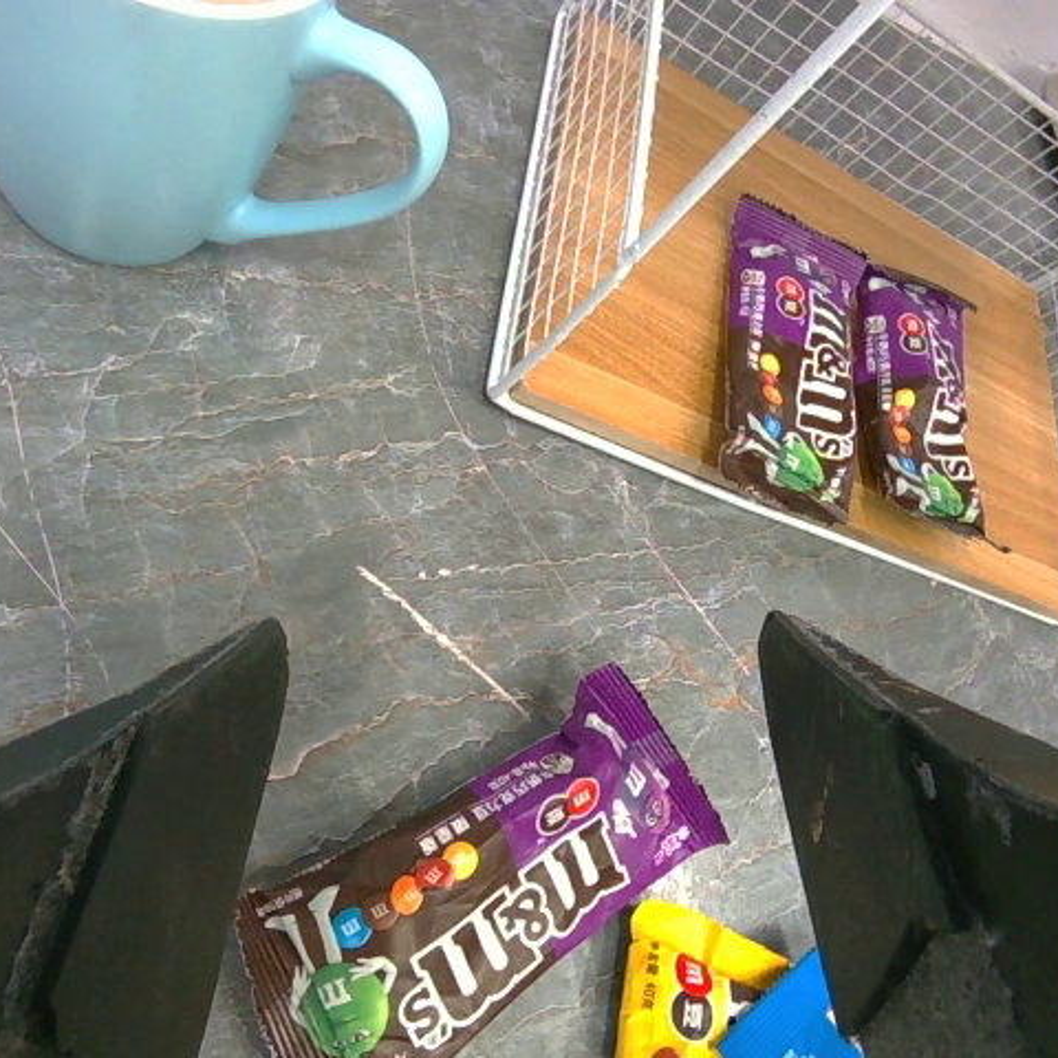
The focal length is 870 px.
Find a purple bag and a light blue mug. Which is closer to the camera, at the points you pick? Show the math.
Purple bag: pixel (486, 893), depth ~ 21.6 cm
Light blue mug: pixel (168, 111), depth ~ 18.2 cm
Comparison: 18.2 < 21.6
Closer: light blue mug
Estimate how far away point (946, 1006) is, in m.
0.08
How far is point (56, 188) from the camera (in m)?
0.21
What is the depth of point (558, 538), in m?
0.28
